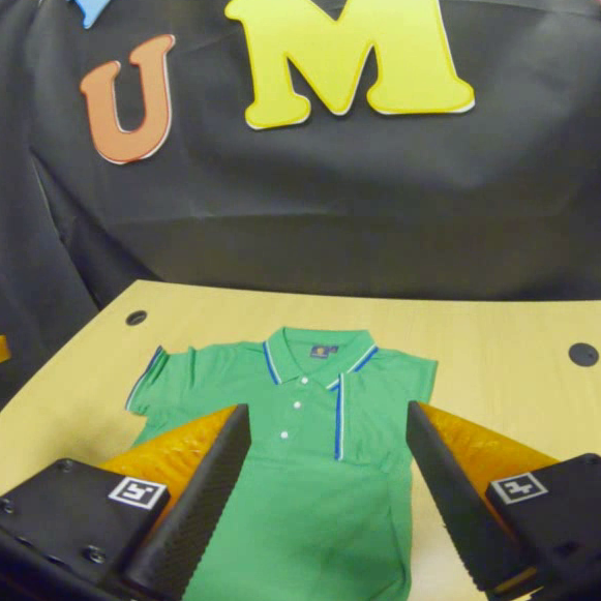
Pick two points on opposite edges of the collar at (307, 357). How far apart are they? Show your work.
Actual size ≈ 15.6 cm
Opposite edges: (264, 356), (368, 360)
Apparent size = √((368 - 264)² + (360 - 356)²) = 104 px
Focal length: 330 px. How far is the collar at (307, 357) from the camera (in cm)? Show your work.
Depth = focal length × actual size / apparent size = 330 × 15.6 / 104 = 49.5 cm
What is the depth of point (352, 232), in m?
0.537
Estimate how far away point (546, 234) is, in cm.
43.3
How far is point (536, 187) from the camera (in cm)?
39.5
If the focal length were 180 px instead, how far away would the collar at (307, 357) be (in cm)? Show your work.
Depth = focal length × actual size / apparent size = 180 × 15.6 / 104 = 27.0 cm
